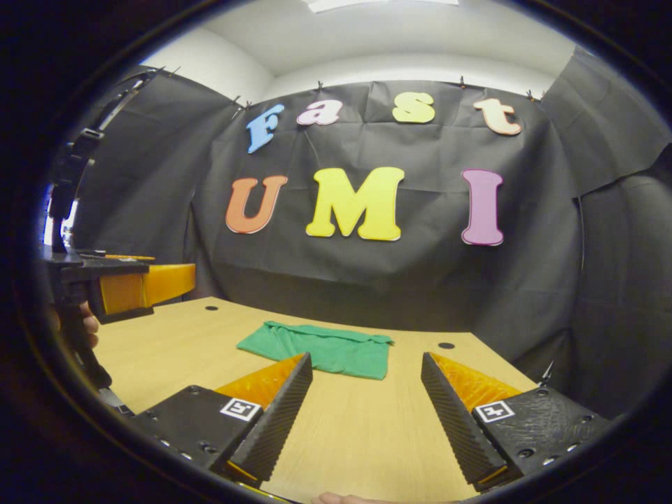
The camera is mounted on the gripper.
The camera sees the surface at (549, 223) at a depth of 52.8 cm.
The depth offset of the surface at (351, 266) relative to the surface at (390, 423) is 49.6 cm.
Measured from the camera, the surface at (395, 409) is 29.6 cm away.
